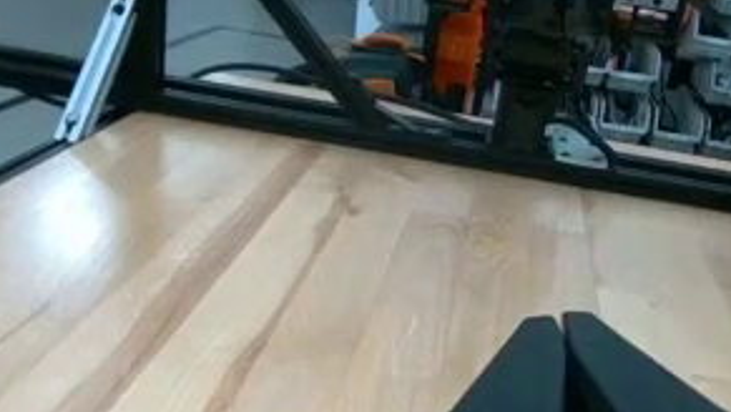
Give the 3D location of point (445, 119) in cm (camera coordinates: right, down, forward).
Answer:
(8.3, -8.6, 80.7)

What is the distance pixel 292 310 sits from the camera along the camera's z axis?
470 millimetres

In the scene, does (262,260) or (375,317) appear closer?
(375,317)

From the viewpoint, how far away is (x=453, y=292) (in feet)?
1.668

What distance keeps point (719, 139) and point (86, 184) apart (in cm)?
211.3

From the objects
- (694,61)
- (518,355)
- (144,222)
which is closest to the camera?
(518,355)

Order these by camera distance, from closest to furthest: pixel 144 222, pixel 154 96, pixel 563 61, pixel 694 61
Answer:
1. pixel 144 222
2. pixel 563 61
3. pixel 154 96
4. pixel 694 61

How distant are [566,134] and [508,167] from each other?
8.0 cm

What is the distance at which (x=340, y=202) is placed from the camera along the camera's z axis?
2.062 ft

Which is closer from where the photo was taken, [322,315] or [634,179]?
[322,315]

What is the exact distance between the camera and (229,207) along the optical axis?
600 mm

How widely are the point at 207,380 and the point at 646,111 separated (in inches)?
83.64

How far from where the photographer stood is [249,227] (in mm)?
571

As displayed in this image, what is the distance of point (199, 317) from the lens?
1.481 feet

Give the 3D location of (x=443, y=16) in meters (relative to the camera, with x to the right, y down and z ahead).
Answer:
(0.247, -0.585, 2.495)

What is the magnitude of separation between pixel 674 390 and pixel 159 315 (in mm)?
401

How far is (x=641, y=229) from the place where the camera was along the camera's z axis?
0.646 m

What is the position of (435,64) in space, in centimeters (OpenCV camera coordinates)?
(22.8, -44.5, 254.0)

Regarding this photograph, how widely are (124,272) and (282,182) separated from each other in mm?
188

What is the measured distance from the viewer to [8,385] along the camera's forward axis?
384mm

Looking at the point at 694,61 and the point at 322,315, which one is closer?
the point at 322,315

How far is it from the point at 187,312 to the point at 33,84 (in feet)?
1.464

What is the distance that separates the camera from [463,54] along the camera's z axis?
251.1cm
